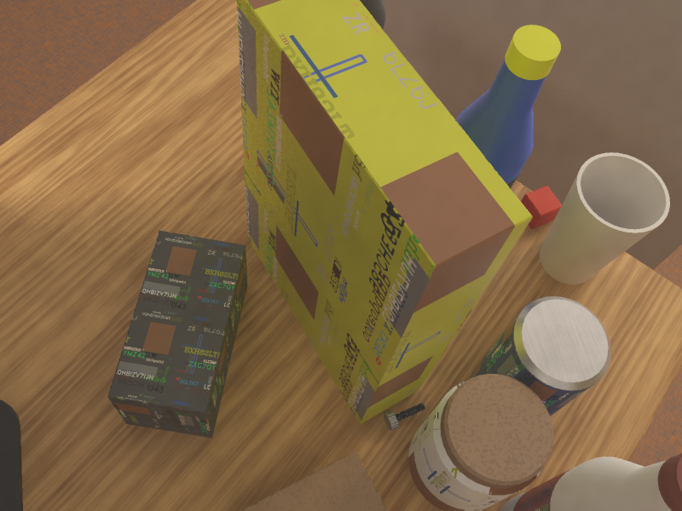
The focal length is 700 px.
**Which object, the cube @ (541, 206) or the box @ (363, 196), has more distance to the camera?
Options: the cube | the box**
the cube

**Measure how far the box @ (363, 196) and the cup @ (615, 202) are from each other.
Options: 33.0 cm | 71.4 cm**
33.0 cm

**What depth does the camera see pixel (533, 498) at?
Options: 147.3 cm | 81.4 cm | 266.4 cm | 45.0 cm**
45.0 cm

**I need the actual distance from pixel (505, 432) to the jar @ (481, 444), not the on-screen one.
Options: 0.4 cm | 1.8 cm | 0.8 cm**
1.8 cm

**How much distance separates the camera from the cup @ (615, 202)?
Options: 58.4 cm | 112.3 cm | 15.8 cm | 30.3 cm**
58.4 cm

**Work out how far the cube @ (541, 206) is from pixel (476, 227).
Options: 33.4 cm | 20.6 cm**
33.4 cm

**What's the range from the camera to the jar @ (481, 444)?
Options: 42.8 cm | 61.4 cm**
42.8 cm

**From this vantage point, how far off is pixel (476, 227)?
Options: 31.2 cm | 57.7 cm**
31.2 cm

